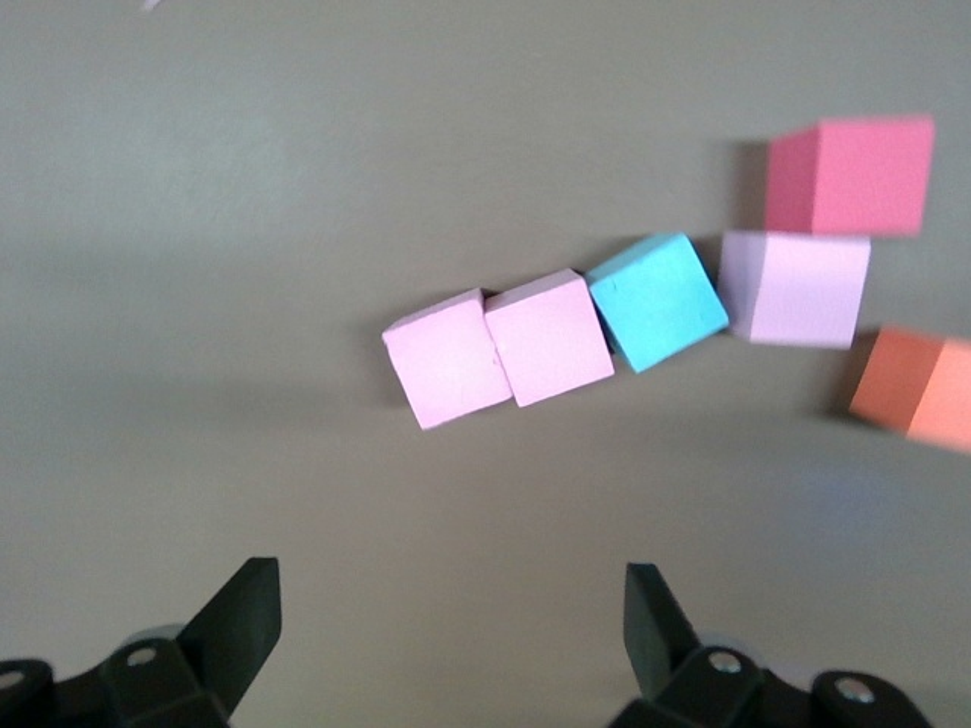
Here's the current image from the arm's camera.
**For the fingers to point straight at the orange block at (915, 385), how much horizontal and vertical travel is needed?**
right: 27.1 cm, up: 3.6 cm

**For the fingers to point straight at the lilac-pink block at (551, 345), how much horizontal and vertical travel is needed?**
right: 4.5 cm, up: 6.1 cm

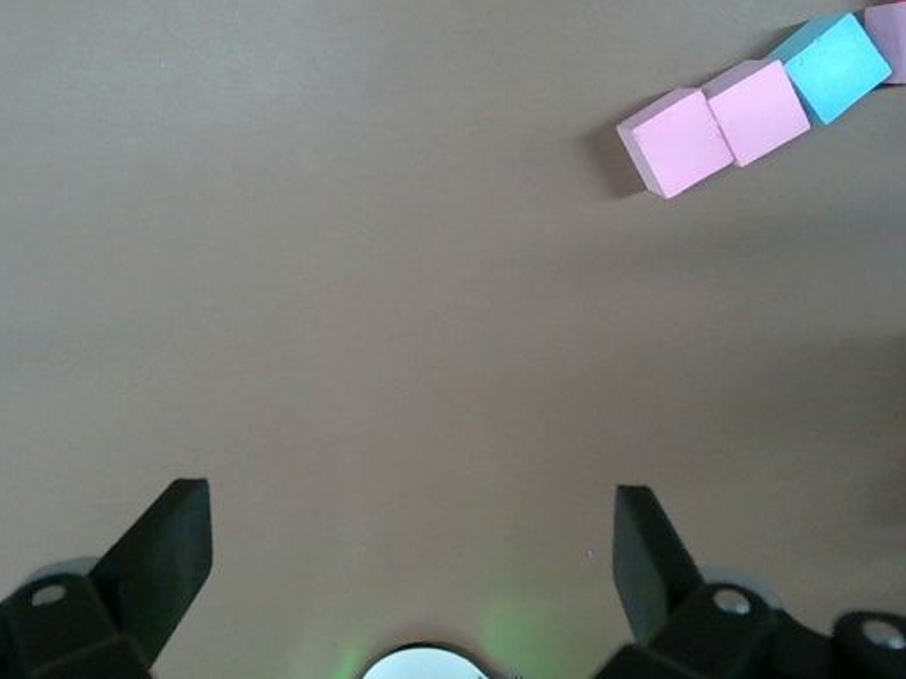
**For the fingers to point straight at the lilac-pink block at (674, 141), how much horizontal and vertical travel is needed?**
right: 17.7 cm, up: 12.1 cm

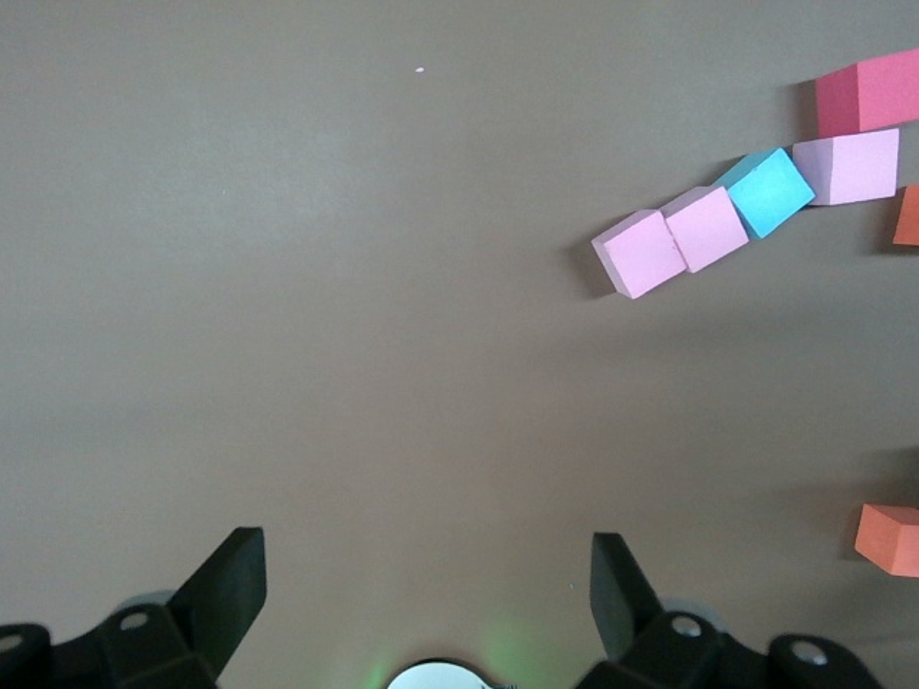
**For the fingers to point straight at the lilac-pink block at (639, 254), how much horizontal and vertical travel is needed?**
right: 17.7 cm, up: 12.1 cm

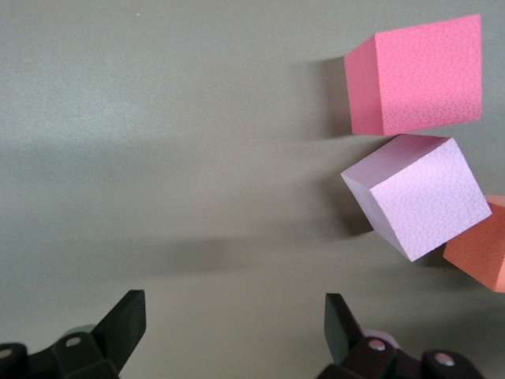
**For the fingers to point straight at the pink block at (414, 76), how much horizontal and vertical travel is needed?**
right: 10.5 cm, up: 12.9 cm

